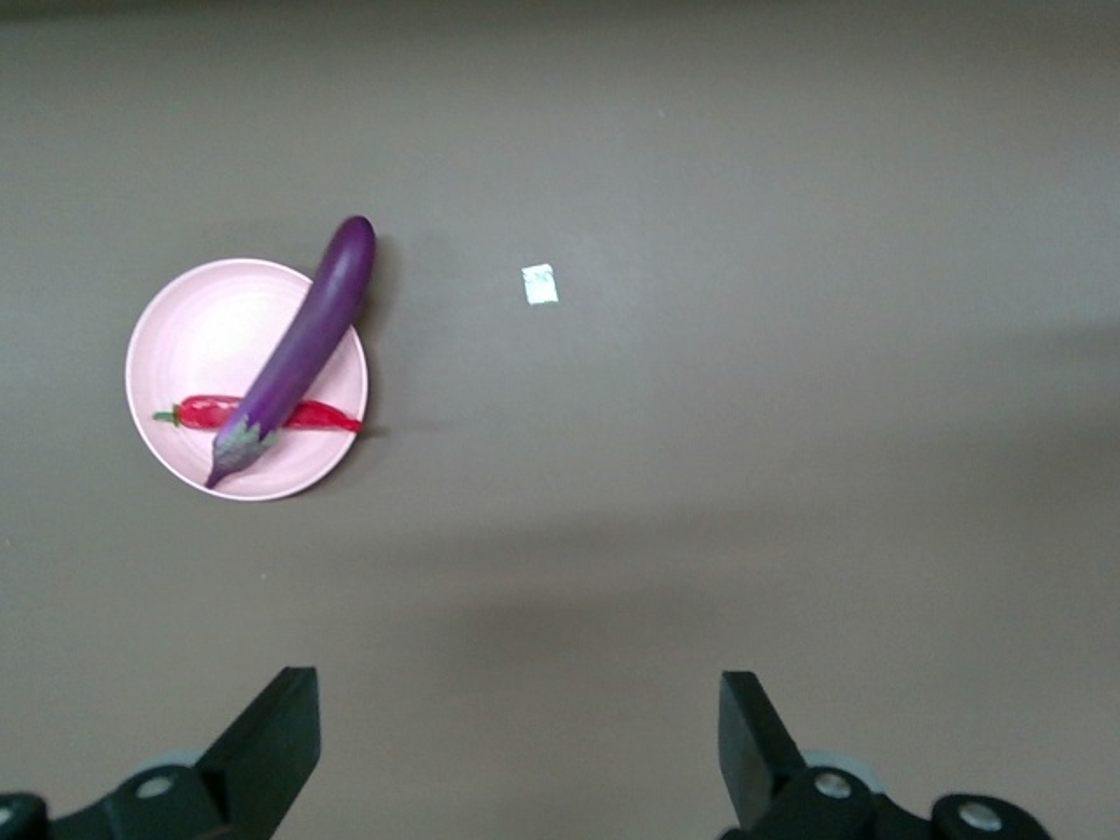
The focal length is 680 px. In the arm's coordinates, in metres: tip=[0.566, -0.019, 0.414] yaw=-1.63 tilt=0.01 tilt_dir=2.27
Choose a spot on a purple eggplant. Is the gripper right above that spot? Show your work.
Purple eggplant: at (328, 310)
Going straight down, the gripper lands at: (558, 453)
Gap right in the picture: about -0.172 m
Gap up in the picture: about 0.120 m
Picture right, in the arm's axes = (cos(yaw), sin(yaw)) = (cos(-1.63), sin(-1.63)) = (-0.059, -0.998)
Picture up, in the arm's axes = (-sin(yaw), cos(yaw)) = (0.998, -0.059)
Move = gap right * picture right + gap up * picture up = -0.172 * (-0.059, -0.998) + 0.120 * (0.998, -0.059) = (0.130, 0.165) m
Goal = tip + move = (0.566, -0.019) + (0.130, 0.165) = (0.696, 0.146) m
Distance to move = sqrt(0.130^2 + 0.165^2) = 0.210 m
Lined up (within 0.02 m)? 0.210 >= 0.02, so no
